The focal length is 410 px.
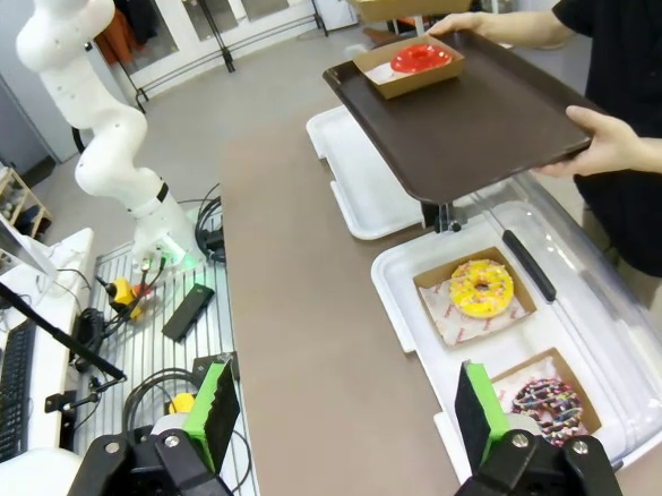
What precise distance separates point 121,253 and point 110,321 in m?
0.320

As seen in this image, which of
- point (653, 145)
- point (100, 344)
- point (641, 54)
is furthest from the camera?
point (100, 344)

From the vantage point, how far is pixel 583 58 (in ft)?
8.287

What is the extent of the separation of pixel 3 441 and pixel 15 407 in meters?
0.097

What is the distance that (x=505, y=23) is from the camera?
66.6cm

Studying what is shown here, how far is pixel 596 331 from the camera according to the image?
0.486 metres

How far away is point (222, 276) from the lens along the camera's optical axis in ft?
3.171

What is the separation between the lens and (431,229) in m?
0.687

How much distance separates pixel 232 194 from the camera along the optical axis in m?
0.923

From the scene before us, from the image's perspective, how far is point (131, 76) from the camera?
3.528 metres

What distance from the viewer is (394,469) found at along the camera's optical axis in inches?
18.24

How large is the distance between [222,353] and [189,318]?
13.7cm

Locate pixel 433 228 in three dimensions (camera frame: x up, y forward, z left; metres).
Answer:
(0.034, 0.686, -0.176)

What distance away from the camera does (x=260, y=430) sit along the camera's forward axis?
1.780 ft

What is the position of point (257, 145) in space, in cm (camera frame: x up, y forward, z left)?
(26.7, 103.3, 19.1)

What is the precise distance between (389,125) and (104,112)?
610mm

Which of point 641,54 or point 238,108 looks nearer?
point 641,54

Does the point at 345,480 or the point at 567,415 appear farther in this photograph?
the point at 345,480

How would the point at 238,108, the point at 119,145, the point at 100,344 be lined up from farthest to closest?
the point at 238,108
the point at 100,344
the point at 119,145

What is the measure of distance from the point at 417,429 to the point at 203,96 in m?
3.515

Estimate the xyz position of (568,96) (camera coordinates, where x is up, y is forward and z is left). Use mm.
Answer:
(193, 434, -301)

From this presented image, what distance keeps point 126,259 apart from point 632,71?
130.6 centimetres

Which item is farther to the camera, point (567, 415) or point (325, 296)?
point (325, 296)
